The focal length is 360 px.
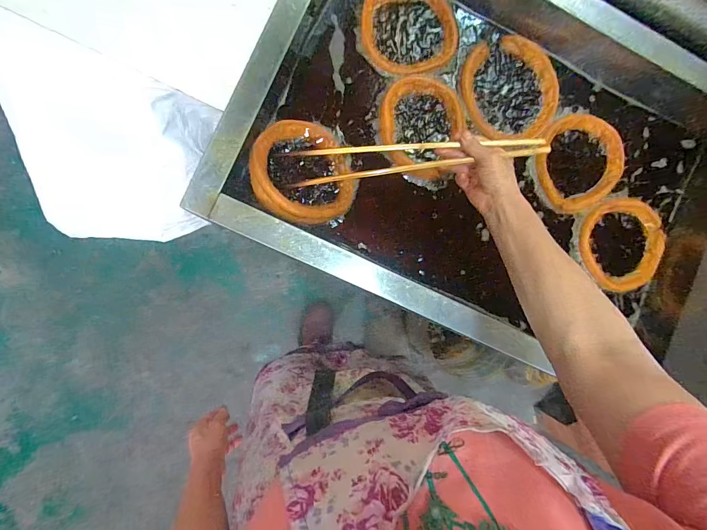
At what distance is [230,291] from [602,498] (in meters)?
1.25

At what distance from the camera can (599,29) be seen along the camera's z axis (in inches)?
23.66

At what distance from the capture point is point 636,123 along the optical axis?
2.262 feet

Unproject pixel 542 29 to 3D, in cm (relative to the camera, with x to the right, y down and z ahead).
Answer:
(33.9, -42.2, 64.2)

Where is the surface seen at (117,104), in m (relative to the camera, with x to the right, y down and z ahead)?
(-0.461, -0.314, 0.701)

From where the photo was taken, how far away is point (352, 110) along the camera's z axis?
60.5 cm

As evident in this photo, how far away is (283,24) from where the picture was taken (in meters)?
0.52

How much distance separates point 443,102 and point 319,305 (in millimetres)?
893

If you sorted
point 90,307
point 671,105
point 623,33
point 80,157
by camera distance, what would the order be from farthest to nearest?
point 90,307, point 80,157, point 671,105, point 623,33

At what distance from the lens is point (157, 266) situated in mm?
1268

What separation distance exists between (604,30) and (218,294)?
1259mm

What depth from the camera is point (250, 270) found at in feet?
4.31

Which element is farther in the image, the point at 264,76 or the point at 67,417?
the point at 67,417

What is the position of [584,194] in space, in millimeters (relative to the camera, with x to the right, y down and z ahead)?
(418, -128, 650)

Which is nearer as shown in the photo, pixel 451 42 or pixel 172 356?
pixel 451 42

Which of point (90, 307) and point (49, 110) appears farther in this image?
point (90, 307)

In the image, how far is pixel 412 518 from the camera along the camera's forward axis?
22.3 centimetres

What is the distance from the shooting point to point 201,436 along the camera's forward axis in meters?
0.53

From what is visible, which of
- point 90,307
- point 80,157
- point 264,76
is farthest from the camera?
point 90,307

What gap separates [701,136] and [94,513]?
2039 millimetres

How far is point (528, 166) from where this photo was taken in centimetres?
64.8

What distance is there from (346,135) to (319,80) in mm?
103

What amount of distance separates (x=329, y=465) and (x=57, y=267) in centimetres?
140.9
